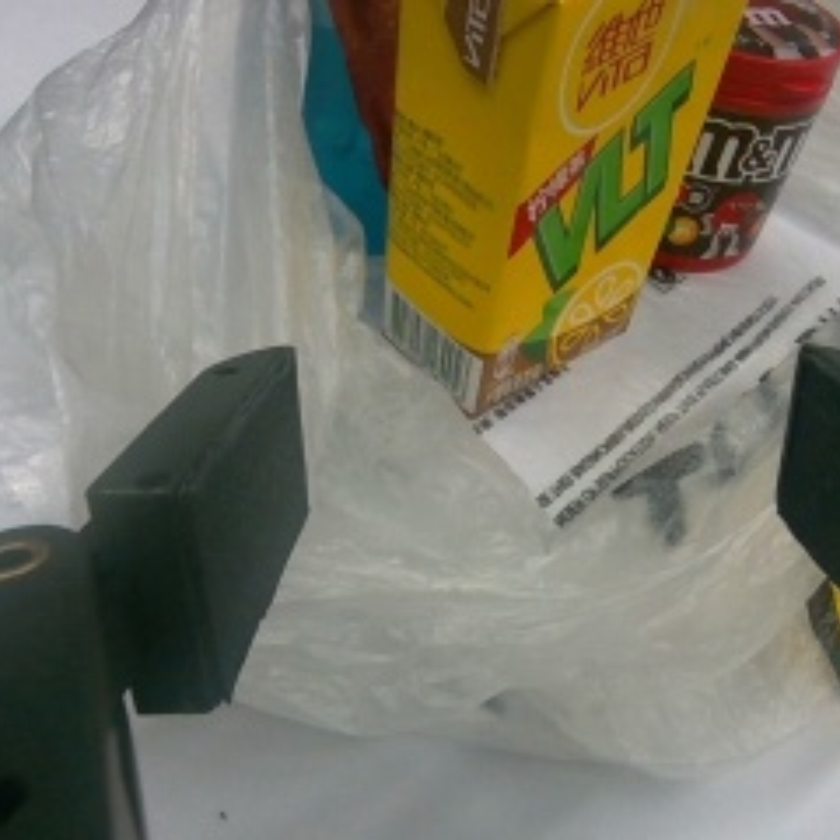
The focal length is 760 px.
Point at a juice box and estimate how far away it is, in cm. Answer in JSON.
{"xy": [551, 89], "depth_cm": 13.8}
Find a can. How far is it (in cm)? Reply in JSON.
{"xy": [789, 47], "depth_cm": 20.6}
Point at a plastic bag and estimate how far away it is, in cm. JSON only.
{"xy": [603, 638], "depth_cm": 12.4}
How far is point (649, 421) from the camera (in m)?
0.21
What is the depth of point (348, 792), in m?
0.14
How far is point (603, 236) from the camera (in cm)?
18.4
